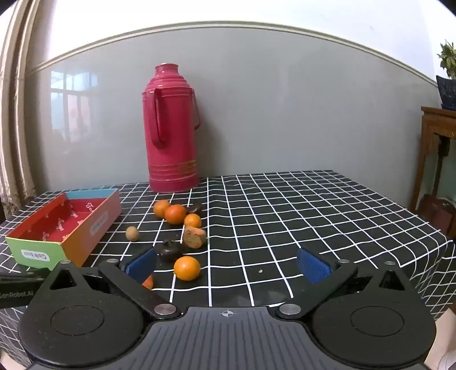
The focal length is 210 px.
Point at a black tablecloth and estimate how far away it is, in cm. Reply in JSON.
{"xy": [313, 216], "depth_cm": 40.1}
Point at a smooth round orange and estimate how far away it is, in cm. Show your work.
Location: (187, 268)
Edges: (173, 268), (201, 268)
Span in pixels = 201 − 173 = 28 px
Real span ≈ 3.4 cm
Distance from the camera = focal length × real span / span in pixels = 210 × 3.4 / 28 = 25.5 cm
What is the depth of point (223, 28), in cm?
55.0
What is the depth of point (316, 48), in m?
0.592
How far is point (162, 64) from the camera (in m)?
0.481
